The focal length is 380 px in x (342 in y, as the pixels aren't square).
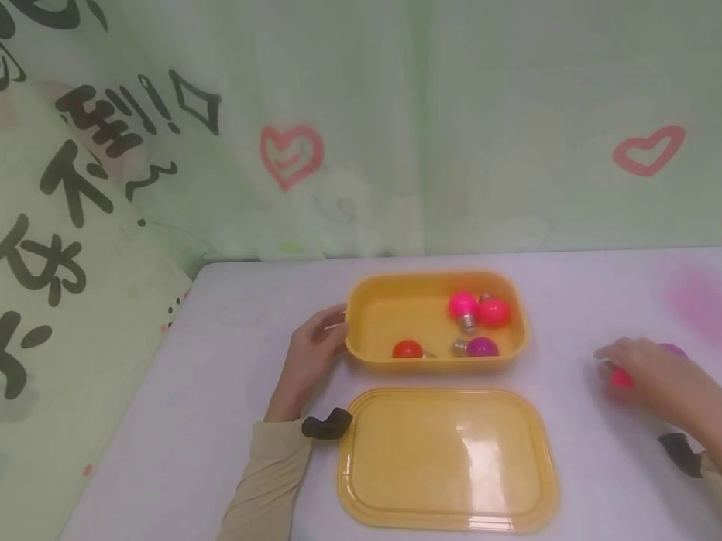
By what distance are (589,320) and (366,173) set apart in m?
0.413

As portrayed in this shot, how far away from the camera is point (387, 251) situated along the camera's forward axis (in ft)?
2.282

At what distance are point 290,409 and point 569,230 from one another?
1.727 feet

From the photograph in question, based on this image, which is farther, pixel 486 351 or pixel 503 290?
pixel 503 290

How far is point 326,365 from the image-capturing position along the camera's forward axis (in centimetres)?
49.1

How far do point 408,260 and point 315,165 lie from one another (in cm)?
24.3

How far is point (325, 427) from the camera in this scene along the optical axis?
1.475ft

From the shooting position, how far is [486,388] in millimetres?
494

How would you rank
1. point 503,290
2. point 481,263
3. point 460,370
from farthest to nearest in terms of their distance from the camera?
1. point 481,263
2. point 503,290
3. point 460,370

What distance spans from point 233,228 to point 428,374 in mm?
437

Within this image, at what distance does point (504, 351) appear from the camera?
515 mm

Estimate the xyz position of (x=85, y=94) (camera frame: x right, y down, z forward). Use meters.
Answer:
(-0.363, -0.257, 0.513)

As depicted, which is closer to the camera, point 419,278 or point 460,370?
point 460,370

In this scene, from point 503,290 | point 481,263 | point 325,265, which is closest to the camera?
point 503,290

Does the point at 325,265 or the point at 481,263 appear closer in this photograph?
the point at 481,263

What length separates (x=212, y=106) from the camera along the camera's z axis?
452 millimetres

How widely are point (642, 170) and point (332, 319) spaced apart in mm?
498

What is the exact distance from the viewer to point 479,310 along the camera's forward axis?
1.840ft

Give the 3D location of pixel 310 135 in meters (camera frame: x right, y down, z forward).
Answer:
(-0.072, -0.216, 0.543)

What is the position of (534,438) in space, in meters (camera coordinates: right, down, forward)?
(0.208, 0.222, 0.444)

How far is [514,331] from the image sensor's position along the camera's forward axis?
0.532 metres

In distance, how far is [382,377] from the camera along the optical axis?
528mm

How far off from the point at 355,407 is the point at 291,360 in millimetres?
113
